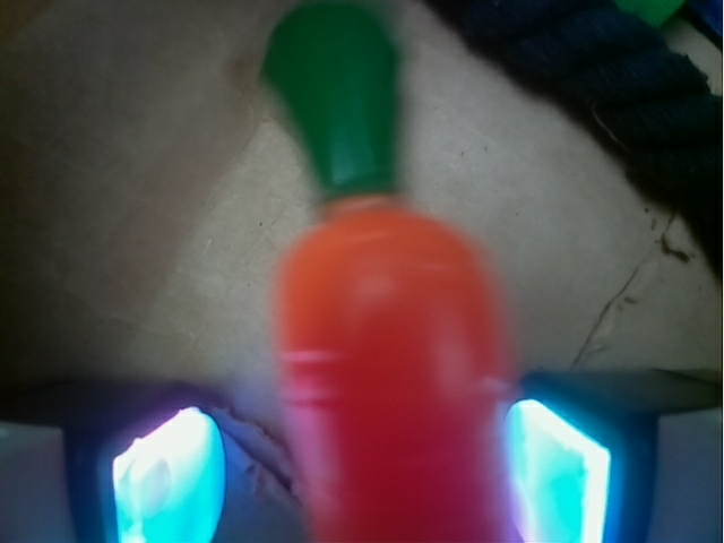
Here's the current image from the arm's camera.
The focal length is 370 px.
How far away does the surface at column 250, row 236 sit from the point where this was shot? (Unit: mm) 67 millimetres
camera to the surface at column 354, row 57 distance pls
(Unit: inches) 2.6 inches
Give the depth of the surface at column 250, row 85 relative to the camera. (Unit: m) 0.067 metres
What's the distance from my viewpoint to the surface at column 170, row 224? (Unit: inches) 2.5 inches
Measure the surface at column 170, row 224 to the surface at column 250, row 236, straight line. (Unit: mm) 14 millimetres
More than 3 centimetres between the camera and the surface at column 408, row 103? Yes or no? yes
